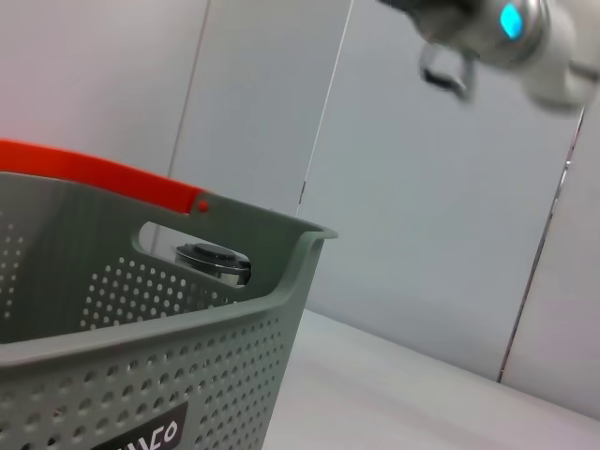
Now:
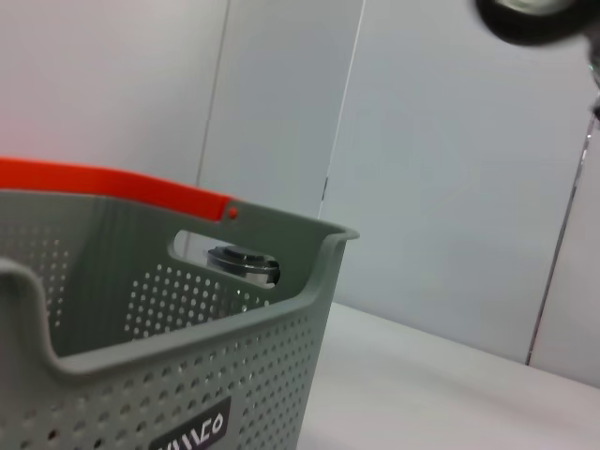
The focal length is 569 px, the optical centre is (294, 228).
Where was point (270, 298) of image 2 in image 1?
[239, 298]
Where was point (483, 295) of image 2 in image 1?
[457, 309]
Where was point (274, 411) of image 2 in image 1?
[236, 419]
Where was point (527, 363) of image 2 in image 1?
[498, 380]
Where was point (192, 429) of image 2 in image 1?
[140, 437]
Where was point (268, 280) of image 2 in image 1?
[239, 282]
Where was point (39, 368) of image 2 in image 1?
out of view
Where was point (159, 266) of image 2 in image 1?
[122, 259]
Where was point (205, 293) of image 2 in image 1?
[170, 290]
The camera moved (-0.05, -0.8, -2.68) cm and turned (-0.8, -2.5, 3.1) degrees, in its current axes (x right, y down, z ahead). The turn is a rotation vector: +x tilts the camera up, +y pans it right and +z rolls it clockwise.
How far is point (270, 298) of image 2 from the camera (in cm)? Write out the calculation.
Same point in image 1: (239, 298)
Lens distortion: small
Without the rotation = (239, 298) rotated by (0.8, 2.5, -3.1) degrees = (268, 292)
Parallax in y = 292 - 298 = -6 px, too small to triangulate
Depth by eye ≈ 45.3 cm
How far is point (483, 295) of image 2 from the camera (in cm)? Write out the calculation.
Same point in image 1: (457, 309)
Lens distortion: small
Without the rotation = (457, 309) rotated by (0.8, 2.5, -3.1) degrees = (488, 292)
Parallax in x = 488 - 483 = 5 px, too small to triangulate
Depth by eye ≈ 89.8 cm
